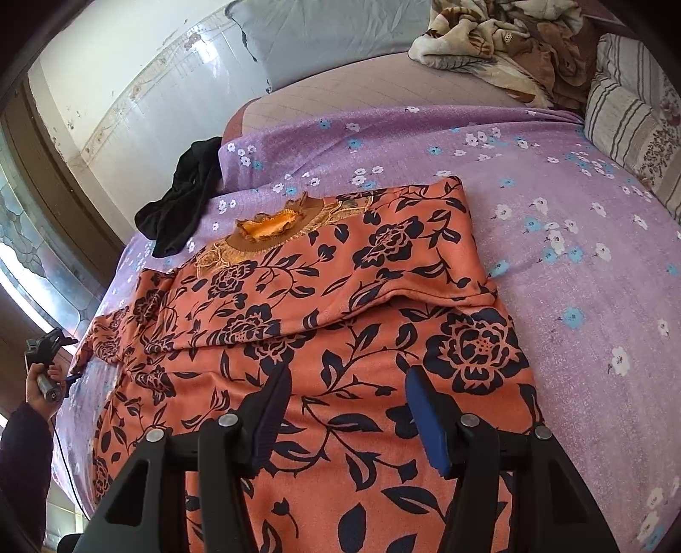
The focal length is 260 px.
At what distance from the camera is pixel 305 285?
0.828 ft

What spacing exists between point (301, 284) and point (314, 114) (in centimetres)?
38.5

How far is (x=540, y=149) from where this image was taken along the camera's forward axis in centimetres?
29.5

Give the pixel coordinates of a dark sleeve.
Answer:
(21, 459)

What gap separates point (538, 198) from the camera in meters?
0.233

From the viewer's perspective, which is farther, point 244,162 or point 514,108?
point 244,162

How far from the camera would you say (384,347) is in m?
0.187

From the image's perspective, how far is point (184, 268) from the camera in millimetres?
389

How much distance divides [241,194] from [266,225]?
0.562ft

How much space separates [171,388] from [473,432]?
0.277 meters

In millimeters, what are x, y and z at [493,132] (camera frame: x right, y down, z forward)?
(269, -303, 345)

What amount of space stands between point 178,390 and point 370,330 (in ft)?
0.670

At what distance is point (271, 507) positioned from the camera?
0.126 m

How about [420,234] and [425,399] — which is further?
[420,234]

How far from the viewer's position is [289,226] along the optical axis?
1.115ft

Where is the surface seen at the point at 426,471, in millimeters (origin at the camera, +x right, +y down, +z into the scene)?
(45, 96, 119)

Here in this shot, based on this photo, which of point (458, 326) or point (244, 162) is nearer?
point (458, 326)

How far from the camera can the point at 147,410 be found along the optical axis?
210 mm
